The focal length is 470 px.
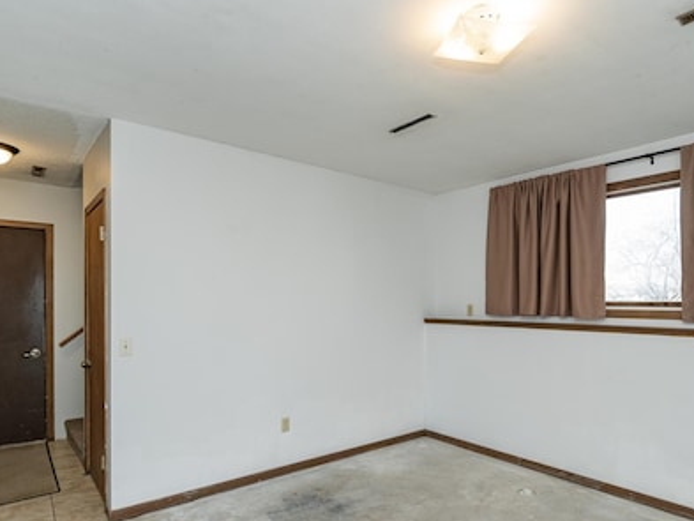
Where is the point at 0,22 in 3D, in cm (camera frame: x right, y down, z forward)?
(-141, -96, 214)

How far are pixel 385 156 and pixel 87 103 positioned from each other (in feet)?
6.57

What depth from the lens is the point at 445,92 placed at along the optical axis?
265 centimetres

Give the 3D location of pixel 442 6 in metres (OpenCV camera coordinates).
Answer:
(0.38, -0.98, 1.91)

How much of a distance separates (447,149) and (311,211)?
1238 mm

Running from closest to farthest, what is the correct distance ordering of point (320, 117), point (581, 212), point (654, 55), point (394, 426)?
1. point (654, 55)
2. point (320, 117)
3. point (581, 212)
4. point (394, 426)

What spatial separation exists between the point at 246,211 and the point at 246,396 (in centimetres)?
141

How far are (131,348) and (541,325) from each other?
310 centimetres

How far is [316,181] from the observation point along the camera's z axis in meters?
4.10

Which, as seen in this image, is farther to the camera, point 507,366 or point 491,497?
point 507,366

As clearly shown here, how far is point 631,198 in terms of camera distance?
11.4 ft

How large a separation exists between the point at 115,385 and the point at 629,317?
3592 millimetres

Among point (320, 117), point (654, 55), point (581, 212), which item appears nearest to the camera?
point (654, 55)

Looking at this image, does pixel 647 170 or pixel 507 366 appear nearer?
pixel 647 170

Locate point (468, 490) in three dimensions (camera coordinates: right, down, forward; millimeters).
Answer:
(912, 1711, 3251)

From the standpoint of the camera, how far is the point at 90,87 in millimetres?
2712

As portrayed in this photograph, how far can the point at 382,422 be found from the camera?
437 cm

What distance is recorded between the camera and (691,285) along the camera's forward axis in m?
2.93

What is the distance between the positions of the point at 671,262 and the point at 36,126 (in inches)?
173

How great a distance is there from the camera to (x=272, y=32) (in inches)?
83.9

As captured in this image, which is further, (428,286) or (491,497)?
(428,286)

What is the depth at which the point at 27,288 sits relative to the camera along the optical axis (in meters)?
4.71

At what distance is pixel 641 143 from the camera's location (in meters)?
3.32
